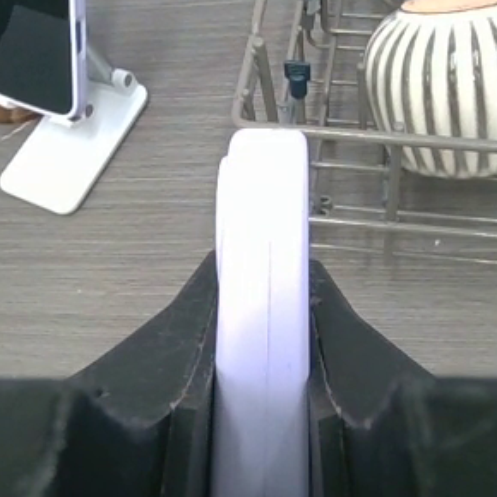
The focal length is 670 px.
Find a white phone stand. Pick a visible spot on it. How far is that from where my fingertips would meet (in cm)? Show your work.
Where the fingertips would meet: pixel (264, 277), depth ≈ 14.9 cm
White phone stand: pixel (62, 158), depth ≈ 45.6 cm
Forward = object depth − fingertip depth = 45.6 − 14.9 = 30.7 cm
Right of the fingertips ≈ -14.3 cm
Down from the fingertips ≈ -4.4 cm
Total distance = √(forward² + right² + down²) = √(30.7² + (-14.3)² + (-4.4)²) = 34.2 cm
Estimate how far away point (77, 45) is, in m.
0.381
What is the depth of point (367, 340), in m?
0.094
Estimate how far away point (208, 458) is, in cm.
8.8
